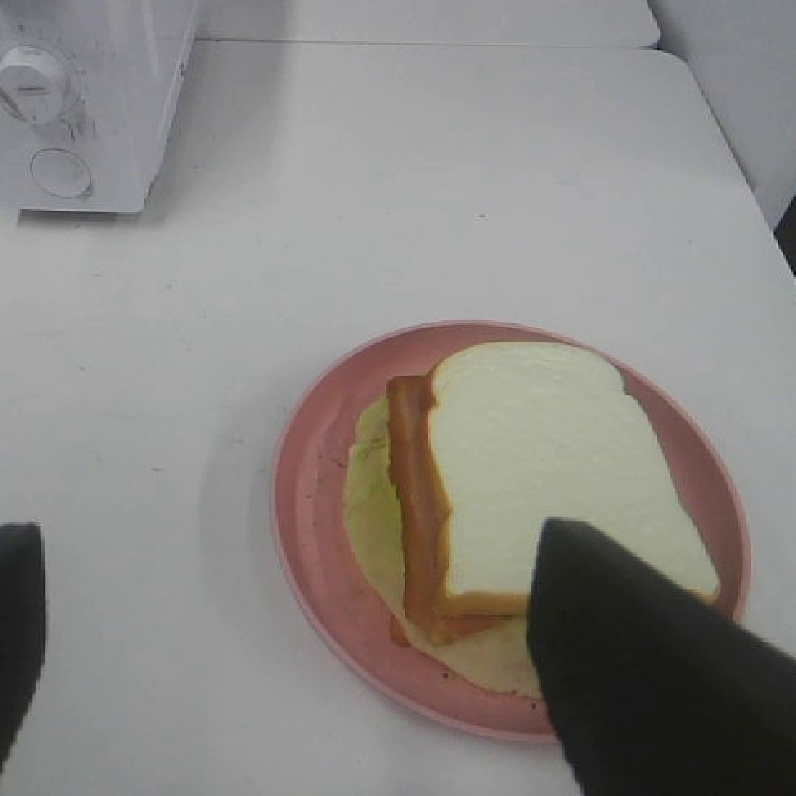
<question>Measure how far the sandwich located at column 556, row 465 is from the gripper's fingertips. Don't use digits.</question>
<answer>twenty-five centimetres</answer>
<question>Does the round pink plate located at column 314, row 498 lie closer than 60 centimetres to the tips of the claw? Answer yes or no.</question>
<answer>yes</answer>
